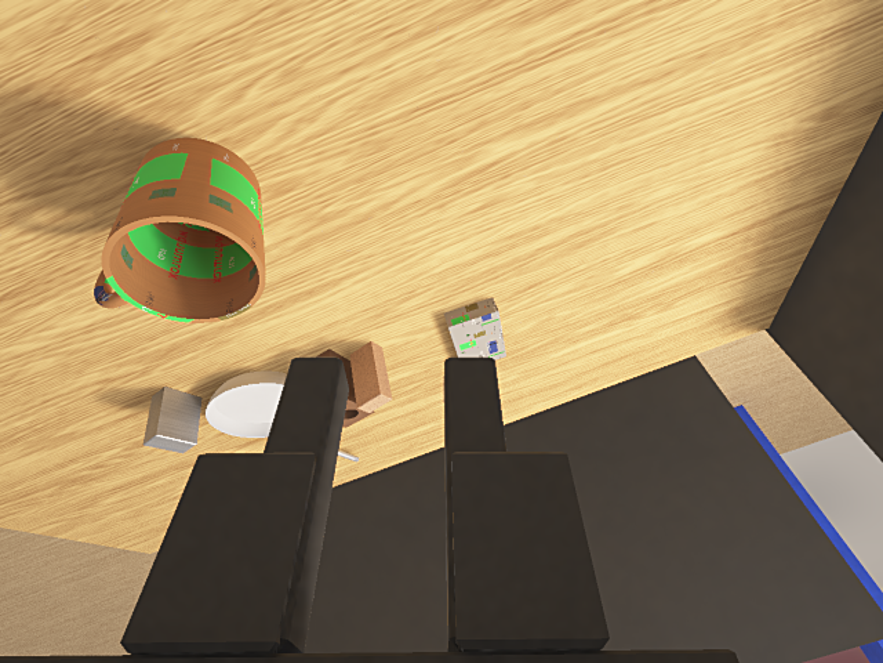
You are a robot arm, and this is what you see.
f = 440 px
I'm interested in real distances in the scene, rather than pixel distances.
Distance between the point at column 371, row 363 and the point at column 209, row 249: 203 millimeters
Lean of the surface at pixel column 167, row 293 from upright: 2°
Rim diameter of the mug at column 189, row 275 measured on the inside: 78 millimeters
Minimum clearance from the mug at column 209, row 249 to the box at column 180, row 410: 193 millimeters
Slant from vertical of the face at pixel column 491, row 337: 90°
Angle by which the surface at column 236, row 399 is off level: 0°
